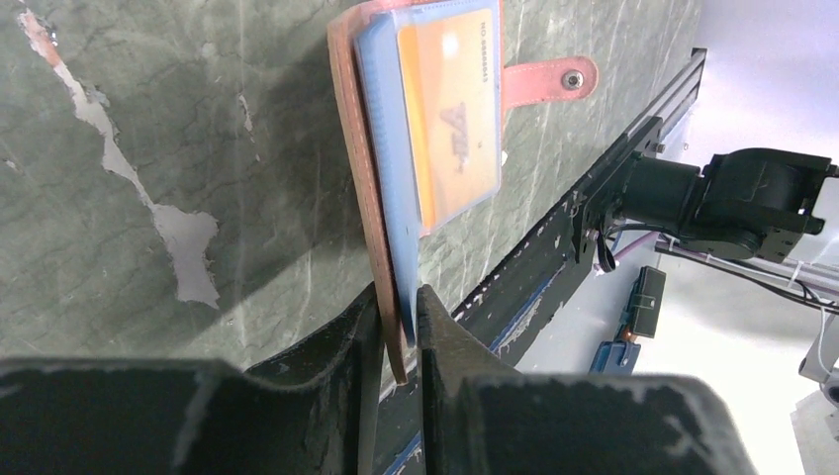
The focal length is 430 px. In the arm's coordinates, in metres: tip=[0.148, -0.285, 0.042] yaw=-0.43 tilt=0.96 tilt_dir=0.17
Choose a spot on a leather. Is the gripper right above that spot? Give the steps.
Leather: at (531, 81)
Where the gripper would land: (330, 258)
Error right in the image ≈ 0.119 m
Error up in the image ≈ 0.064 m
Image right, in the arm's axes = (cos(yaw), sin(yaw)) = (cos(-0.43), sin(-0.43)) = (0.909, -0.417)
Image up, in the arm's axes = (-sin(yaw), cos(yaw)) = (0.417, 0.909)
Move = error right · image right + error up · image up = 0.119 · (0.909, -0.417) + 0.064 · (0.417, 0.909) = (0.135, 0.009) m
Target = tip + move = (0.148, -0.285) + (0.135, 0.009) = (0.283, -0.276) m
Length of the move = √(0.135² + 0.009²) = 0.135 m
Lined up (within 0.02 m)? 0.135 ≥ 0.02, so no
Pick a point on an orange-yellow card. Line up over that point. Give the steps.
Orange-yellow card: at (446, 47)
Where the gripper would land: (330, 258)
Error right in the image ≈ 0.054 m
Error up in the image ≈ 0.079 m
Image right, in the arm's axes = (cos(yaw), sin(yaw)) = (cos(-0.43), sin(-0.43)) = (0.909, -0.417)
Image up, in the arm's axes = (-sin(yaw), cos(yaw)) = (0.417, 0.909)
Move = error right · image right + error up · image up = 0.054 · (0.909, -0.417) + 0.079 · (0.417, 0.909) = (0.082, 0.049) m
Target = tip + move = (0.148, -0.285) + (0.082, 0.049) = (0.230, -0.236) m
Length of the move = √(0.082² + 0.049²) = 0.096 m
Lined up before moving (within 0.02 m)? 0.096 ≥ 0.02, so no
